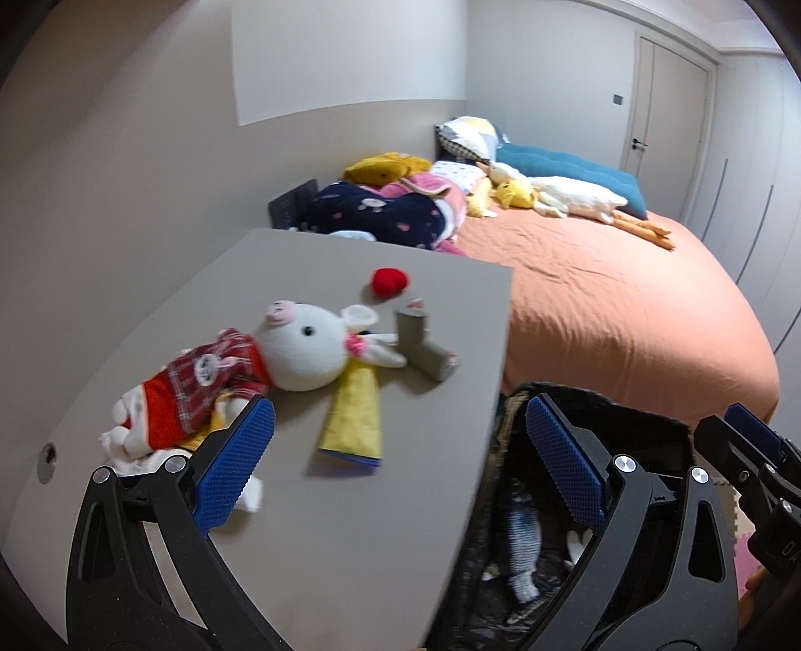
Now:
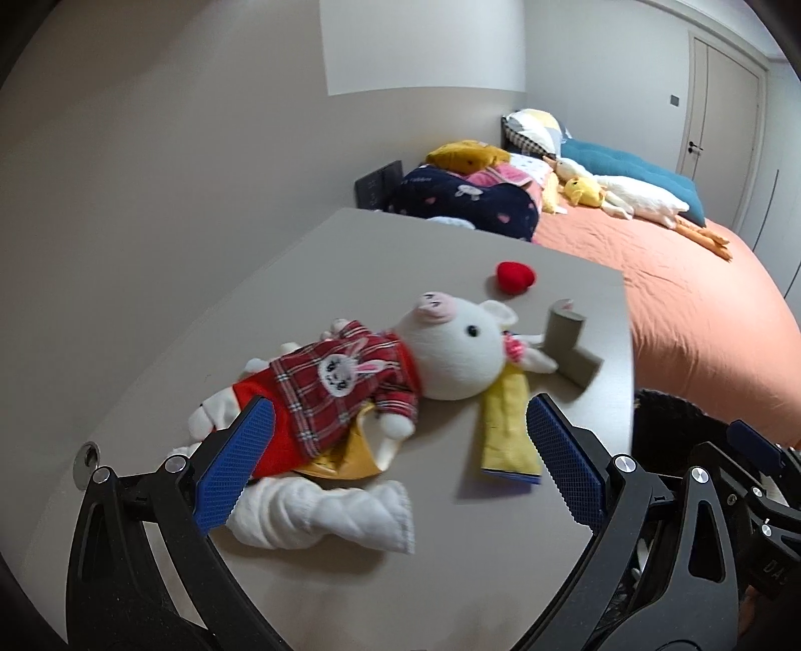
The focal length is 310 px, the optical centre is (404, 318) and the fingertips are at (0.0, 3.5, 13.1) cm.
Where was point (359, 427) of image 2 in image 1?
[217, 409]
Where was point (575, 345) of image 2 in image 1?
[423, 340]
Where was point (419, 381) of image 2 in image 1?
[268, 374]
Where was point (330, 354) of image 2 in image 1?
[204, 354]
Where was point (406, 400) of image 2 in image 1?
[255, 388]
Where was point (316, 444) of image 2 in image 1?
[189, 423]
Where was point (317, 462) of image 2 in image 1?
[194, 438]
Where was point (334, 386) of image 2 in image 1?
[204, 378]
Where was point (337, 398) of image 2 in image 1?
[204, 387]
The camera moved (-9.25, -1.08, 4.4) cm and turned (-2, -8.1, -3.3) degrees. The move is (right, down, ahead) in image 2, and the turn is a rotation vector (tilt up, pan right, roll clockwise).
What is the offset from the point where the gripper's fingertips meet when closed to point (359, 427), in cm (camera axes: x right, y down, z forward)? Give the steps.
Same point in image 1: (217, 409)
Lens distortion: too large to triangulate
Depth by eye: about 18.3 cm
Right of the camera: about -2.8 cm
Down from the camera: about 6.8 cm
Offset = (right, down, depth) - fingertips = (-2.8, 6.8, 18.3) - (0.0, 3.5, 13.1) = (-2.8, 3.3, 5.2) cm
Between the fingers? no
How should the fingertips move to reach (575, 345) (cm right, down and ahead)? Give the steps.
Same point in image 1: (423, 340)
Lens distortion: too large to triangulate
Depth by eye: about 24.0 cm
Right of the camera: about 15.0 cm
Down from the camera: about 2.4 cm
Offset = (right, down, depth) - fingertips = (15.0, 2.4, 24.0) - (0.0, 3.5, 13.1) = (15.0, -1.1, 10.9) cm
Between the fingers? no
